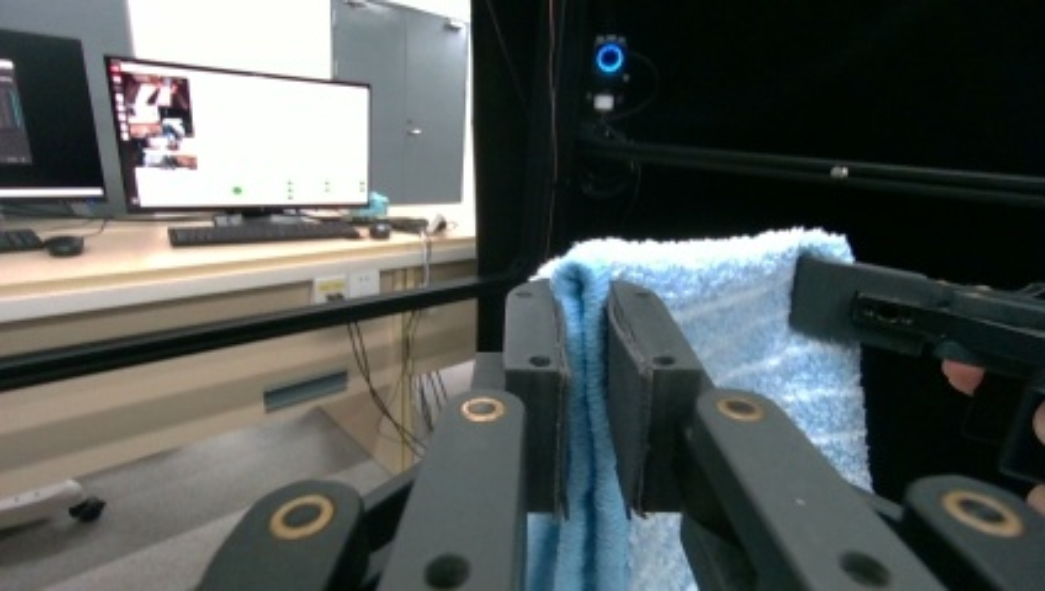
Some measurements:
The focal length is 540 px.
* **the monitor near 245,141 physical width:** 1 foot
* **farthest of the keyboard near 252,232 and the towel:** the keyboard
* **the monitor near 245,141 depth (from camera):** 5 feet
